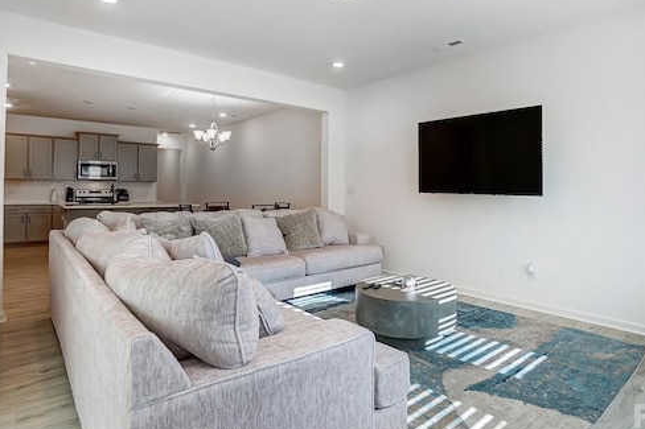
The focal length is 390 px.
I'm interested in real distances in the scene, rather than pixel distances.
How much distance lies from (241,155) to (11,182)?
471cm

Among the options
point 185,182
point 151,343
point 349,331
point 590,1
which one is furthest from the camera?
point 185,182

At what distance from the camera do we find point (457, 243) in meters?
4.53

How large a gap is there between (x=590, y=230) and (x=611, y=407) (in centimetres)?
185

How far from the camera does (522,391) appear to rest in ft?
7.47

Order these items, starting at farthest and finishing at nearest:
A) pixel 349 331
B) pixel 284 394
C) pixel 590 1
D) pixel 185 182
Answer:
pixel 185 182 > pixel 590 1 > pixel 349 331 > pixel 284 394

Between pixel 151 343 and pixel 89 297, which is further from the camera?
pixel 89 297

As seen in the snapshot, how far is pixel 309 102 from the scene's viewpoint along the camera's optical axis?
5647mm

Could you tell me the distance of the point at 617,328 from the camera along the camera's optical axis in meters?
3.28

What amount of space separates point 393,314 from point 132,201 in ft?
28.2

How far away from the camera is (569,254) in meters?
3.59

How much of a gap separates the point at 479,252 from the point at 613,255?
4.28 feet

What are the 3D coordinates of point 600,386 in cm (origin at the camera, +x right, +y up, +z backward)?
(171, -105, -231)

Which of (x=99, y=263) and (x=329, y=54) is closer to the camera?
(x=99, y=263)

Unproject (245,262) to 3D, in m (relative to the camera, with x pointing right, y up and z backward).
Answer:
(-0.77, -0.48, -4.05)

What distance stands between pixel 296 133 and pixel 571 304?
5.20 m

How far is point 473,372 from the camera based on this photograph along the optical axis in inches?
99.0

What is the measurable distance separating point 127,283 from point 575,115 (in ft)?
12.7

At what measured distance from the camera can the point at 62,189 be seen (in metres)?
8.98

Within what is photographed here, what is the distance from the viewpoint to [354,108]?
586 centimetres

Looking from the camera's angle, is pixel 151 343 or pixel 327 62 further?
pixel 327 62

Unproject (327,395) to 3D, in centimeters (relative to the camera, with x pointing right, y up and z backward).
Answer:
(2, -66, -145)

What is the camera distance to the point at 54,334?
3370 millimetres
